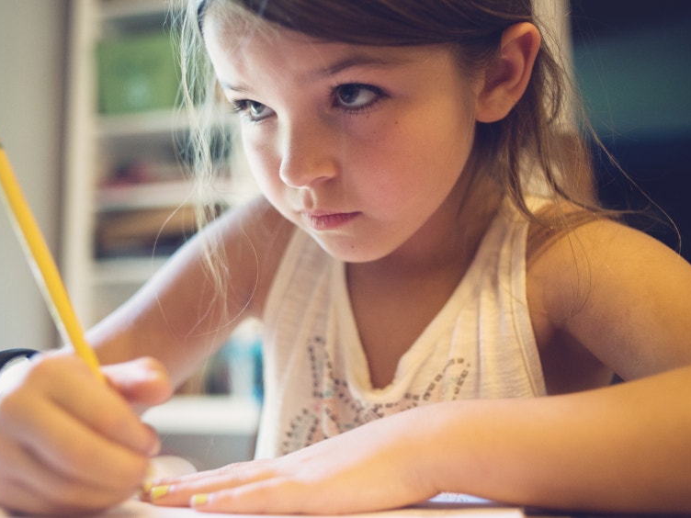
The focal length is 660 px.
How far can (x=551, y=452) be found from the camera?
35cm

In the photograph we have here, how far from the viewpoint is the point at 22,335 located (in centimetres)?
154

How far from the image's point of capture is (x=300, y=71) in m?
0.45

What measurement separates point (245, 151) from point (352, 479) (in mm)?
323

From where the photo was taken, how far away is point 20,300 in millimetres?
1530

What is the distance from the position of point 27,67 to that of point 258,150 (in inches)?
51.2

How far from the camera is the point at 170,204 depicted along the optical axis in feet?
5.63

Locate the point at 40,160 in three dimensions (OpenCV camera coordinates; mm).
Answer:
(-767, -249, 1657)

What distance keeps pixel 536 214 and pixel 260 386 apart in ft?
2.82

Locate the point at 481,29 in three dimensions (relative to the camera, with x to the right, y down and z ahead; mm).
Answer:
(106, -179, 520)

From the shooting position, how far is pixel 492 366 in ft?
1.95

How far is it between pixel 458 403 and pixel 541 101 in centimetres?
34

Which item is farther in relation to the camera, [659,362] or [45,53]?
[45,53]

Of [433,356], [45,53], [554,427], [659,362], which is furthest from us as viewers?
[45,53]

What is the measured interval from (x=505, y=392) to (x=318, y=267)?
0.24 meters

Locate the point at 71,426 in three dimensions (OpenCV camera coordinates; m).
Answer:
(-0.12, 0.08, 0.30)

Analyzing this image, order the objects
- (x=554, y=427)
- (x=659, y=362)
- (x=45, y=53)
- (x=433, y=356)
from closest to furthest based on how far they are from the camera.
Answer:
(x=554, y=427) < (x=659, y=362) < (x=433, y=356) < (x=45, y=53)

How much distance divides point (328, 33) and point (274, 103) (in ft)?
0.22

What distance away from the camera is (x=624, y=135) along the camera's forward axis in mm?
696

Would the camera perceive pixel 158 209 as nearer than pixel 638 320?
No

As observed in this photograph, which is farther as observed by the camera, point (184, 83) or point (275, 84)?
point (184, 83)

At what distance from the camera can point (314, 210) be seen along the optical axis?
52cm

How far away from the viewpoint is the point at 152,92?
5.70ft
